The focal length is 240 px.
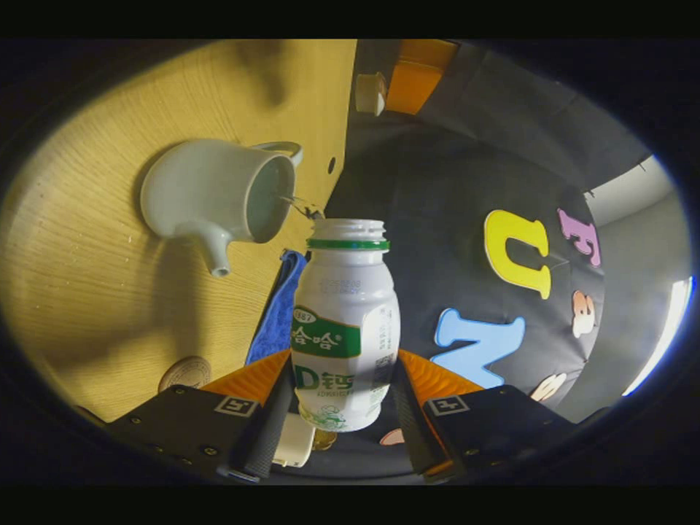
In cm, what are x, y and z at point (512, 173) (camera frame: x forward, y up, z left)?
(57.8, 33.7, -54.3)

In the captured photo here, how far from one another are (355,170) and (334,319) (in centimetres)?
62.5

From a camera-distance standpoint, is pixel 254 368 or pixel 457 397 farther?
pixel 254 368

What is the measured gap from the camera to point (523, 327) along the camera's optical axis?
459 mm

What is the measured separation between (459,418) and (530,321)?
24.09 inches

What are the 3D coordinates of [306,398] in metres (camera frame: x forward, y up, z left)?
(0.110, -0.088, 0.024)

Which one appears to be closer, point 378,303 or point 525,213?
point 378,303

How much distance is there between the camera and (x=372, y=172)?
62.4cm

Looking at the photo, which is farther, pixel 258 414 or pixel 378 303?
pixel 378 303

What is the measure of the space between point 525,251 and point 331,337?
70.2 cm

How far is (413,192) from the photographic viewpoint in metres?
0.611

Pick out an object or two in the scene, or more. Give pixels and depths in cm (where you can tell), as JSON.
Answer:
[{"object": "lid", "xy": [371, 93]}, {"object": "tilted bottle", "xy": [345, 328], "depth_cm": 9.6}, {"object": "open teapot", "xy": [216, 200]}]

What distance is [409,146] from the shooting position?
23.99 inches

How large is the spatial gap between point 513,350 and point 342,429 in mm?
554

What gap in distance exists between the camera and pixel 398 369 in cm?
11.6

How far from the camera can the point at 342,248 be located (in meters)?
0.098

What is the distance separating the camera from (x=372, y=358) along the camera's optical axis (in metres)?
0.103

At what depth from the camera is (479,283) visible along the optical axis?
51.0 cm
